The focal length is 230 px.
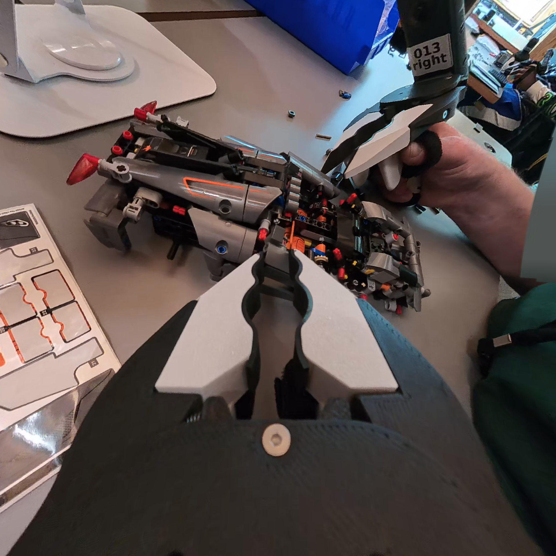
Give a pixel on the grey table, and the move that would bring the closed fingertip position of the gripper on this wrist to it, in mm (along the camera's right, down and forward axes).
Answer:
(270,75), offset (-11, -291, 202)

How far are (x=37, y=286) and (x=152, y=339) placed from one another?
0.126m

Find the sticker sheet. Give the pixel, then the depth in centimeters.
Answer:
(45, 316), 13.9 centimeters

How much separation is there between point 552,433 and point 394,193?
25.9 cm

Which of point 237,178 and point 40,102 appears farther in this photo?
point 40,102

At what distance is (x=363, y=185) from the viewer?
0.307 meters

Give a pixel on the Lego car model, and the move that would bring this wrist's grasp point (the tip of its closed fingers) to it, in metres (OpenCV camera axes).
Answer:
(240, 210), offset (-0.024, -0.028, -0.003)

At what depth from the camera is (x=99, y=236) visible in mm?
147

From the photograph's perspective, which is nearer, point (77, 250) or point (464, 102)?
point (77, 250)

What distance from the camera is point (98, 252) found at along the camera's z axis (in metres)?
0.164

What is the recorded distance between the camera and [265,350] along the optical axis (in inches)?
6.86

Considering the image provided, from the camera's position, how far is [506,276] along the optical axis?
325 millimetres

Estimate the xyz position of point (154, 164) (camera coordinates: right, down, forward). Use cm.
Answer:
(-7.8, -7.2, 14.7)

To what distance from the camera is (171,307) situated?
165 mm

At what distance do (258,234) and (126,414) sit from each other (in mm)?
116

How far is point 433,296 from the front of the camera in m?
0.262

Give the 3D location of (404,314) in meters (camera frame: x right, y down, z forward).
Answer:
(0.128, 0.037, 0.237)

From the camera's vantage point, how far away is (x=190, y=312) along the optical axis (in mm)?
88

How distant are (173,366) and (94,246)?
146 millimetres

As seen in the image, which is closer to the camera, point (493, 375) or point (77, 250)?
point (77, 250)
